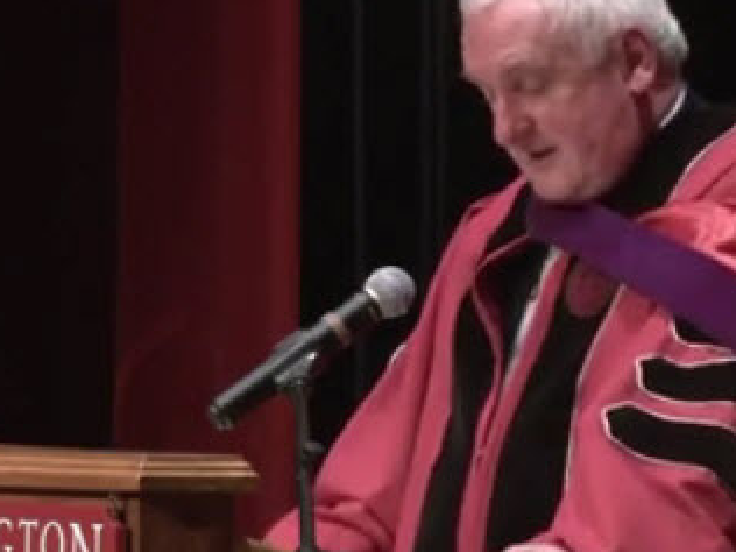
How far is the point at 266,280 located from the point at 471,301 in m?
4.43

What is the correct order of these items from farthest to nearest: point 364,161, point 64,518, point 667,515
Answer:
point 364,161 > point 667,515 > point 64,518

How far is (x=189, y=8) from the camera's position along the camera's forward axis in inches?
474

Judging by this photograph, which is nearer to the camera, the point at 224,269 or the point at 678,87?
the point at 678,87

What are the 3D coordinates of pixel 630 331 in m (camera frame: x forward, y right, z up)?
(6.86, 0.31, -0.07)

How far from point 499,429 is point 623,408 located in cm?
49

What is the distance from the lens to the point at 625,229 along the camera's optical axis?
22.7 feet

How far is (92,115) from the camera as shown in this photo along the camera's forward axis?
13488mm

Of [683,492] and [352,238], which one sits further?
[352,238]

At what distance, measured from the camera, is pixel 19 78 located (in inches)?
537

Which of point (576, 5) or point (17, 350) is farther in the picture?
point (17, 350)

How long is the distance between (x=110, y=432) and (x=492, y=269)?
6.22 m

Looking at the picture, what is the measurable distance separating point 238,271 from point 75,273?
65.5 inches

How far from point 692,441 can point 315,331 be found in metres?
0.88

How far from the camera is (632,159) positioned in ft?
23.5

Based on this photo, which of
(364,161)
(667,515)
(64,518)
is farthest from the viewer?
(364,161)

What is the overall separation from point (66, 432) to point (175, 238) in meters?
1.42

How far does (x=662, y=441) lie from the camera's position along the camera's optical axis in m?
6.51

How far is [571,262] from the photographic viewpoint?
23.7 ft

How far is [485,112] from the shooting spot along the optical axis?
11.7 metres

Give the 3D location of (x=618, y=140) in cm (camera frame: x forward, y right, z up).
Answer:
(708, 30, 16)

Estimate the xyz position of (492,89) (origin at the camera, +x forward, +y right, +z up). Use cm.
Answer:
(689, 15, 22)

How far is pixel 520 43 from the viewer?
22.4ft
